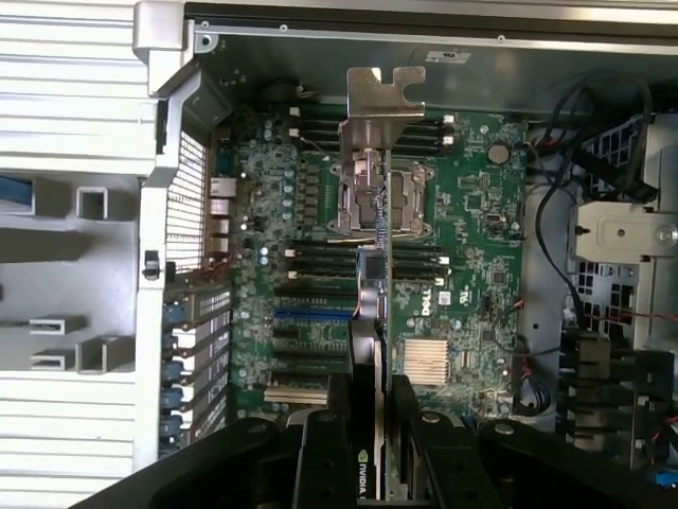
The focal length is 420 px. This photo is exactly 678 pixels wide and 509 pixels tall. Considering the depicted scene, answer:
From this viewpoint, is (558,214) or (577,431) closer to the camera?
(577,431)

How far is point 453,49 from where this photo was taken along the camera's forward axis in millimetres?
281

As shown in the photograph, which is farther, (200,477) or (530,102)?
(530,102)

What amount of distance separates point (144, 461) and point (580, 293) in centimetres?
40.0

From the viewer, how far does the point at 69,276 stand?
16.97 inches

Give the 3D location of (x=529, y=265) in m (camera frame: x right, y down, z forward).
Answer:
(0.191, 0.007, 0.420)

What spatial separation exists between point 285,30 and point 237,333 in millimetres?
276

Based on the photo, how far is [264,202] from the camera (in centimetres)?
41.1

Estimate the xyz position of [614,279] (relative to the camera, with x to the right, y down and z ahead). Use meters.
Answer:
(0.239, 0.018, 0.360)

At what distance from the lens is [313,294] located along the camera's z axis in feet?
1.351

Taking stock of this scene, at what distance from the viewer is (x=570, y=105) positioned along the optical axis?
1.245 feet

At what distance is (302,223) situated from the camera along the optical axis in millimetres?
410

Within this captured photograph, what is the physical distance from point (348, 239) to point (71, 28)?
36.1 centimetres

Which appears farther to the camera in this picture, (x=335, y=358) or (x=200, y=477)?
(x=335, y=358)

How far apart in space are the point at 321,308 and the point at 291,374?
0.072m

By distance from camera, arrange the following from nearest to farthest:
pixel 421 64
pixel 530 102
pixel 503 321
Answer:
pixel 421 64 → pixel 530 102 → pixel 503 321

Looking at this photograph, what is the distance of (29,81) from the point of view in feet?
1.416

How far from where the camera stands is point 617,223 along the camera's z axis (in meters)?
0.332

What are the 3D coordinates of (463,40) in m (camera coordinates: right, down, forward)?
(0.079, -0.138, 0.264)

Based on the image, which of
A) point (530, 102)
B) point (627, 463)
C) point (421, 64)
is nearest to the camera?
point (421, 64)

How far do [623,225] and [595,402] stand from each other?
14.6cm

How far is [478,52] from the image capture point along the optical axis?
284mm

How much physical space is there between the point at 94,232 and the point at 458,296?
14.83 inches
